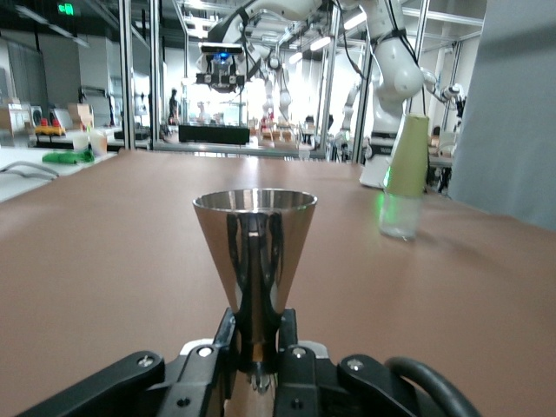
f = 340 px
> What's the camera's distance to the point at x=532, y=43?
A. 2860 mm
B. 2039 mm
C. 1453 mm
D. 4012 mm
C
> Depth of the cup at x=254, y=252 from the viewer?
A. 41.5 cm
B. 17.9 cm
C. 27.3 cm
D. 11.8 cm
D
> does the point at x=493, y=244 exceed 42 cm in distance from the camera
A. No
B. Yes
B
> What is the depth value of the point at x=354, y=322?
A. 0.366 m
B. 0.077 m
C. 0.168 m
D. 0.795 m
A
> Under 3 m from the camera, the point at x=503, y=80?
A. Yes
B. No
A
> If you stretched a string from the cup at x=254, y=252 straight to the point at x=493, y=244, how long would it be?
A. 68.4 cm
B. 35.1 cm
A
